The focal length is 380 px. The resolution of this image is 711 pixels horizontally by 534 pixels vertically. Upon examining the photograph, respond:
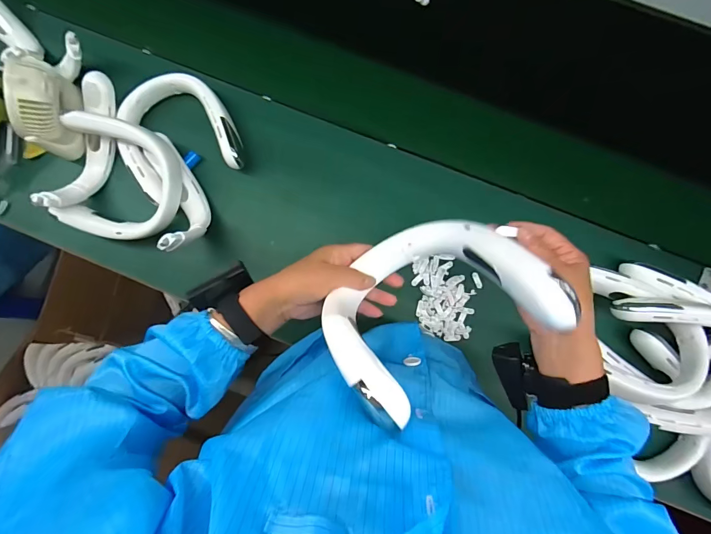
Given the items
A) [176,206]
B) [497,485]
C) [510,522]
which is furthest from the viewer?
[176,206]

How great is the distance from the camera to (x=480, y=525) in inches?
8.57

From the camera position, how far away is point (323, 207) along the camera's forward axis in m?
0.694

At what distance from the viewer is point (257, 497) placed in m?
0.206

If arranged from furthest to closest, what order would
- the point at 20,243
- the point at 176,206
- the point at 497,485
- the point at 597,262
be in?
the point at 20,243 → the point at 597,262 → the point at 176,206 → the point at 497,485

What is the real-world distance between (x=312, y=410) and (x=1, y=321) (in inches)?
61.54

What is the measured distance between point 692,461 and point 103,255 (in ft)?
3.421

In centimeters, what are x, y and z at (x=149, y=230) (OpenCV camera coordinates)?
(-34.8, -6.1, 63.6)

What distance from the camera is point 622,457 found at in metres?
0.337

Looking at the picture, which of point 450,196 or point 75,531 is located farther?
point 450,196

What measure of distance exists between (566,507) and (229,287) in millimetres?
352

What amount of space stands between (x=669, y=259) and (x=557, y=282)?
22.40 inches

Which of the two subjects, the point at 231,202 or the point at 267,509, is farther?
the point at 231,202

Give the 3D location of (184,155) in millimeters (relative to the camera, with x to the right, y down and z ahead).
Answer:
(-296, -192, 650)

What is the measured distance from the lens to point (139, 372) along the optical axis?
1.162ft

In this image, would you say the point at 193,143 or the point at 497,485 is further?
the point at 193,143

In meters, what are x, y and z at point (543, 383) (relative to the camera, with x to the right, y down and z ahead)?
(0.194, 0.120, 0.387)

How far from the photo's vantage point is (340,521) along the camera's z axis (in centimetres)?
20.6

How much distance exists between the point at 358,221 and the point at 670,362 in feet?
1.826

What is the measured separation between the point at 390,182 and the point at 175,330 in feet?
1.495

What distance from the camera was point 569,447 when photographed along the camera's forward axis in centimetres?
35.2

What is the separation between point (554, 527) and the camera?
8.88 inches

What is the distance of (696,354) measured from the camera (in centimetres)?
57.2
